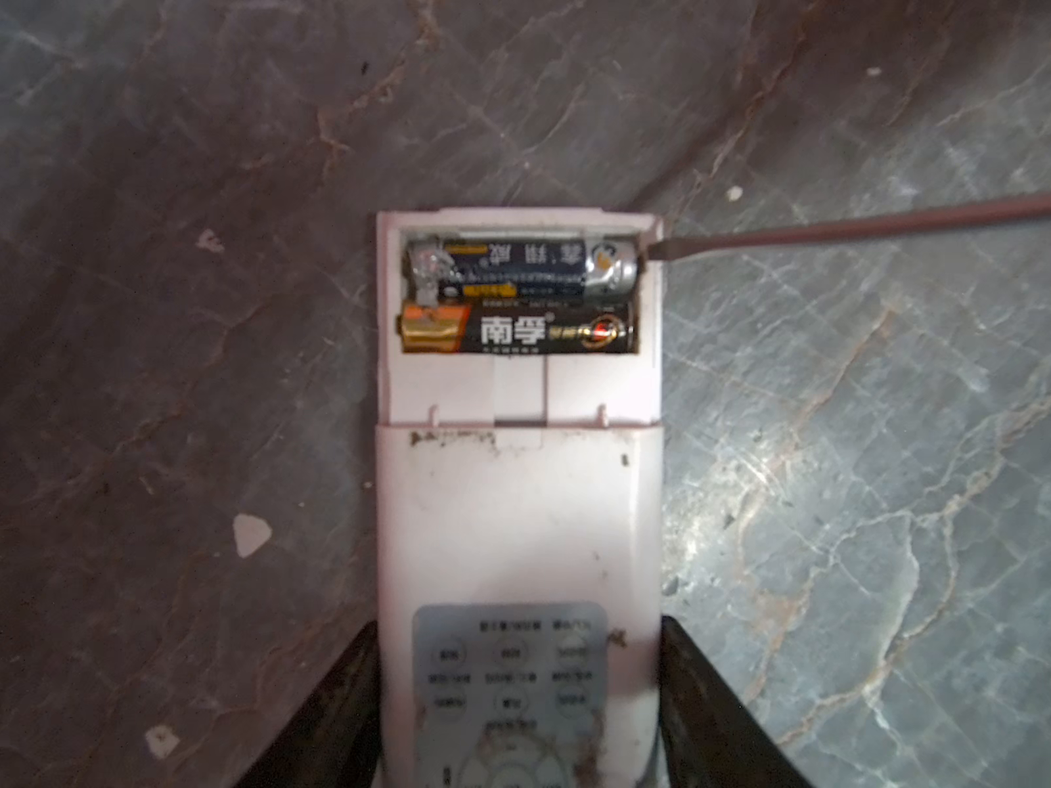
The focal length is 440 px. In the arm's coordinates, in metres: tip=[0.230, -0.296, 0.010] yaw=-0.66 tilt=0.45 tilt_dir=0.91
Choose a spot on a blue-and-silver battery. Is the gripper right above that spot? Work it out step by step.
Blue-and-silver battery: at (469, 269)
Going straight down, the gripper lands at: (515, 647)
Gap right in the image ≈ -0.008 m
Gap up in the image ≈ 0.072 m
Image right, in the arm's axes = (cos(yaw), sin(yaw)) = (cos(-0.66), sin(-0.66)) = (0.790, -0.613)
Image up, in the arm's axes = (-sin(yaw), cos(yaw)) = (0.613, 0.790)
Move = gap right × image right + gap up × image up = -0.008 × (0.790, -0.613) + 0.072 × (0.613, 0.790) = (0.038, 0.062) m
New position = tip + move = (0.230, -0.296) + (0.038, 0.062) = (0.268, -0.234) m
Distance to move = √(0.038² + 0.062²) = 0.073 m
Lined up (within 0.02 m)? 0.073 ≥ 0.02, so no
